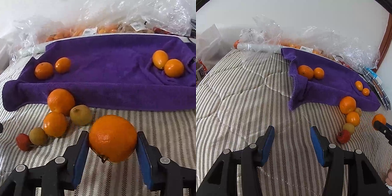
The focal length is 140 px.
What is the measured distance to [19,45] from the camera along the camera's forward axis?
37.1 cm

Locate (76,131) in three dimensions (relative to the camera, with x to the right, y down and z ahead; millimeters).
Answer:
(-28, 43, 170)

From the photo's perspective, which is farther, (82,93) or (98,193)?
(82,93)

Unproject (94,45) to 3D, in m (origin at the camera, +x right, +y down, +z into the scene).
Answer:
(-0.011, -0.134, 0.331)

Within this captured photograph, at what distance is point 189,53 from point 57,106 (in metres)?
0.25

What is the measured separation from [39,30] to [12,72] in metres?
0.17

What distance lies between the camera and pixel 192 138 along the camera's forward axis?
12.7cm

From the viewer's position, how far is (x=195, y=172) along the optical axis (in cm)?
5.8

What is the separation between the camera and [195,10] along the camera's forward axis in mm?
221

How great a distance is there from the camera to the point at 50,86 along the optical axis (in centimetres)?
19.6

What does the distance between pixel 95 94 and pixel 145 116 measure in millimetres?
71

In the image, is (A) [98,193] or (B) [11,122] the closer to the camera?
(A) [98,193]

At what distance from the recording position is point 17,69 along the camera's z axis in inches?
14.72

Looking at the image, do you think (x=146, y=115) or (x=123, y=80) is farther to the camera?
(x=123, y=80)

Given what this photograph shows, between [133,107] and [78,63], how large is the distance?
17.8 cm

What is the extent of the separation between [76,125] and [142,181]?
0.360ft

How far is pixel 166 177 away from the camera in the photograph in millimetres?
58

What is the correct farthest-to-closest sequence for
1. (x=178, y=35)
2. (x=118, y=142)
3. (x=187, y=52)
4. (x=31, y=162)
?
(x=178, y=35) → (x=187, y=52) → (x=31, y=162) → (x=118, y=142)

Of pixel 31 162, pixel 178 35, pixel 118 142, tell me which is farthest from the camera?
pixel 178 35

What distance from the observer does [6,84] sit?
0.21 meters

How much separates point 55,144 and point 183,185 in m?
0.15

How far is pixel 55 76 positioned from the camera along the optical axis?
0.892ft

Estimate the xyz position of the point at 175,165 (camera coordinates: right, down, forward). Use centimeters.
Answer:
(4.6, 4.1, 6.5)
